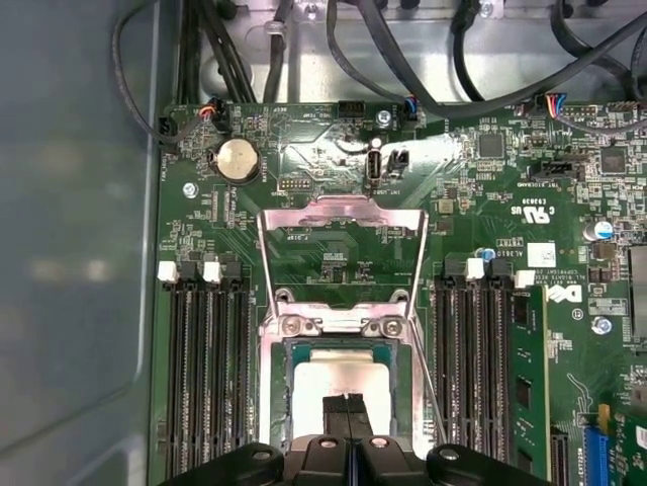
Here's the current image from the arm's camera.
Q1. What's the camera depth reading for the cpu near <339, 380>? Round it.
A1. 0.18 metres

Q2. Find the depth of the spot at pixel <336, 255>. Round it.
A2. 0.19 metres

Q3. How far away does the load plate near <339, 212> sit from the point where this was shot? Round it.
A3. 0.14 metres

Q4. In this picture, how far from the camera is the spot at pixel <629, 434>? Round it.
A4. 0.16 metres

Q5. How far away does the spot at pixel <76, 251> sit from the point where this was shot? Round it.
A5. 0.14 metres

Q6. Judging from the image, how far is the cpu near <339, 380> from the load plate near <339, 212>? Round it.
A6. 0.08 metres

Q7. Checking: how far is the spot at pixel <133, 346> from my camera right now? Round it.
A7. 0.18 metres

